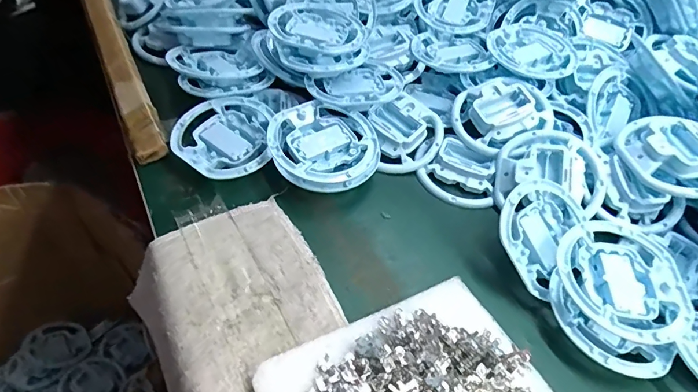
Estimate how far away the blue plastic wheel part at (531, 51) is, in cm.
52.0
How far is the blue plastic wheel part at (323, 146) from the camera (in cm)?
42.7
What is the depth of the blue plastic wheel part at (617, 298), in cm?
35.5
